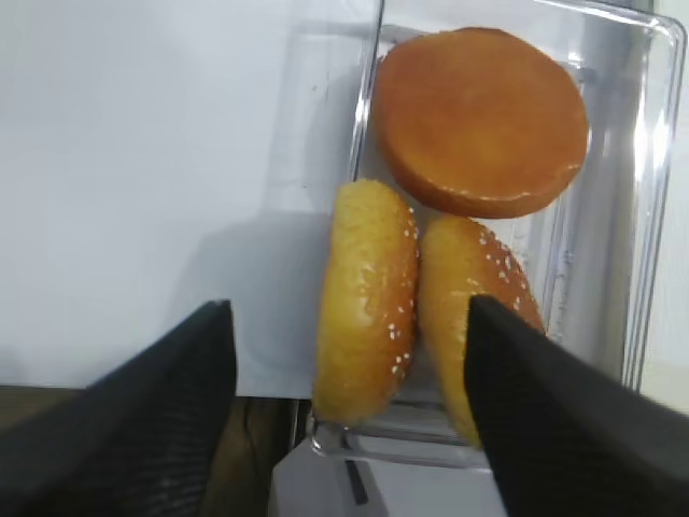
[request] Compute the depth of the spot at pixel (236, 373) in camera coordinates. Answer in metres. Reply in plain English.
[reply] I'd say 0.122 m.
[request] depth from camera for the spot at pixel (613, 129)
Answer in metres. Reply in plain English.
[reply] I'd say 0.273 m.
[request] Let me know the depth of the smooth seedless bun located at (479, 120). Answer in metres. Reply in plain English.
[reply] Looks like 0.221 m.
